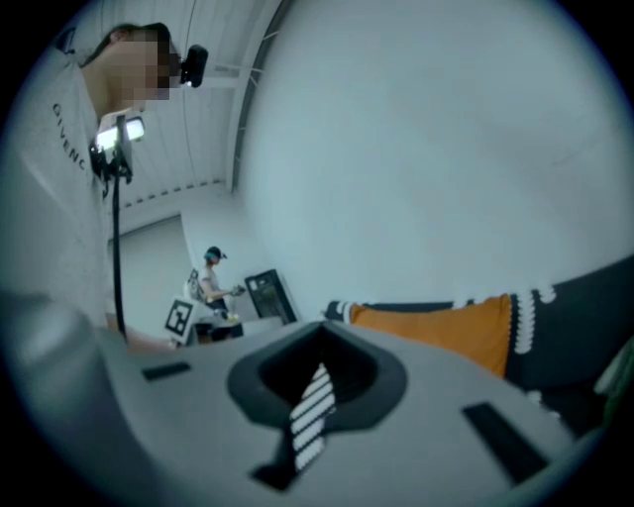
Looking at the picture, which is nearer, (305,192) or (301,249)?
(305,192)

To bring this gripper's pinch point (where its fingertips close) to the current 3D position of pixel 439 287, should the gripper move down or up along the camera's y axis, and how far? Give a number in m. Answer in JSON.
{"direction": "down", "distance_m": 0.085}

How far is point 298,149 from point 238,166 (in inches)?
70.20

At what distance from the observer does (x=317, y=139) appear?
2.184 feet

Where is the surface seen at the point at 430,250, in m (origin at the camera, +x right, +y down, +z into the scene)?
(0.360, 0.009, 0.425)

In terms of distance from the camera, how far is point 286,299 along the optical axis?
1.701 metres

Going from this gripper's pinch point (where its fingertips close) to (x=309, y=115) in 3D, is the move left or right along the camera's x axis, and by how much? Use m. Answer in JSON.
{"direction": "left", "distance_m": 0.053}

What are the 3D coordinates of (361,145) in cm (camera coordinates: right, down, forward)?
(15.8, -40.1, 50.6)

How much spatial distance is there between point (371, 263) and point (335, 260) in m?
0.248

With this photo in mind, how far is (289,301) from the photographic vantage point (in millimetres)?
1758

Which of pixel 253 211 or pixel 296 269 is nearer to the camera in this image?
pixel 296 269

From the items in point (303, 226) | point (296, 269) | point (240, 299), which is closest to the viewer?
point (303, 226)

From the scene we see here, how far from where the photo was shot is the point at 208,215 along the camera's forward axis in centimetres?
216.7

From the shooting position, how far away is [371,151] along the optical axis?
1.585 ft

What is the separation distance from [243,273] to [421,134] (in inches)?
101.20

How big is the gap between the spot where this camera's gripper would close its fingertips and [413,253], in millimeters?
501

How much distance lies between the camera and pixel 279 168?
1048 millimetres

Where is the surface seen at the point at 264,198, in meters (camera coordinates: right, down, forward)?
(-0.593, -0.511, 1.460)

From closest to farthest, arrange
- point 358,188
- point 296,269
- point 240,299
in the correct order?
point 358,188 < point 296,269 < point 240,299

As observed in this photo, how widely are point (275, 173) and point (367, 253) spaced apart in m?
0.970

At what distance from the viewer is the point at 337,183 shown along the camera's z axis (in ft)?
2.190

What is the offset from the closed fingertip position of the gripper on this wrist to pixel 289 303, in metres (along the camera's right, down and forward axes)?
(-0.374, 0.639, 1.638)

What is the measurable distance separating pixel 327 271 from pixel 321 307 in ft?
1.276

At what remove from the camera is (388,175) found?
468 mm

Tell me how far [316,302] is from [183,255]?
92.35 inches

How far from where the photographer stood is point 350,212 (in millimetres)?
661

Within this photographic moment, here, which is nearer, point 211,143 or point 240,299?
point 211,143
